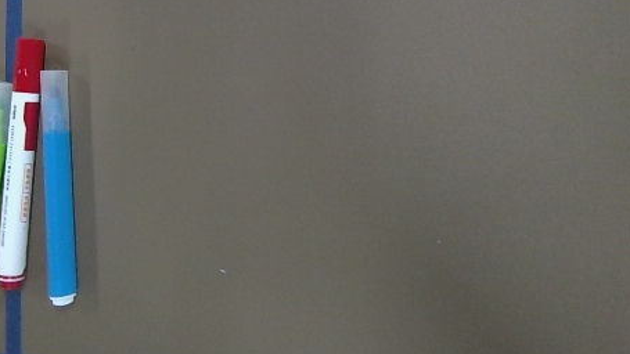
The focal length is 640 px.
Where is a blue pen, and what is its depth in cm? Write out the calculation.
Pixel: (54, 80)
Opposite edges: (54, 70), (63, 304)
Apparent size = √((63 − 54)² + (304 − 70)²) = 234 px
Real size ≈ 13.1 cm
Depth = focal length × real size ÷ apparent size = 640 × 13.1 ÷ 234 = 35.8 cm
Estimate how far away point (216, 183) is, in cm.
35.2
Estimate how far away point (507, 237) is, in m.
0.322
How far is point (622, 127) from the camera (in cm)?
31.1
